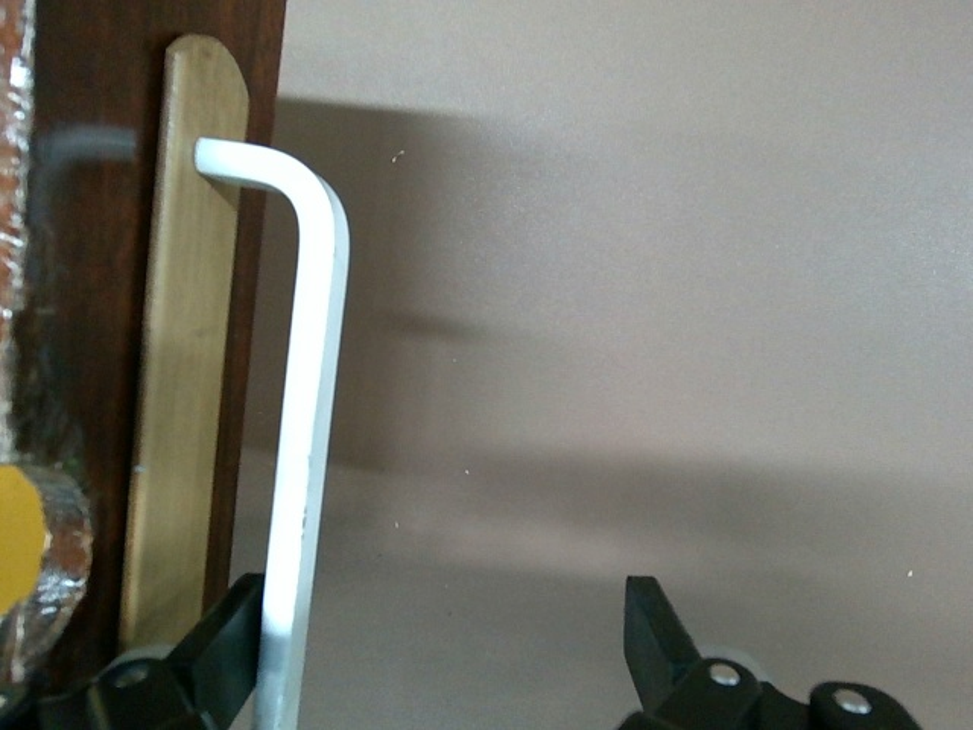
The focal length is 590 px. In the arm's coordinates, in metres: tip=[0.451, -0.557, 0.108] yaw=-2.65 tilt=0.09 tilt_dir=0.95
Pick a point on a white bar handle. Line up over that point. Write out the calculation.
White bar handle: at (248, 166)
Going straight down, the gripper lands at: (489, 470)
Offset right in the image ≈ -0.035 m
Offset up in the image ≈ 0.111 m
Image right, in the arm's axes = (cos(yaw), sin(yaw)) = (cos(-2.65), sin(-2.65)) = (-0.882, -0.472)
Image up, in the arm's axes = (-sin(yaw), cos(yaw)) = (0.472, -0.882)
Move = offset right × image right + offset up × image up = -0.035 × (-0.882, -0.472) + 0.111 × (0.472, -0.882) = (0.083, -0.081) m
Target = tip + move = (0.451, -0.557) + (0.083, -0.081) = (0.534, -0.638) m
Length of the move = √(0.083² + (-0.081)²) = 0.116 m
Lined up before moving (within 0.02 m)? 0.116 ≥ 0.02, so no
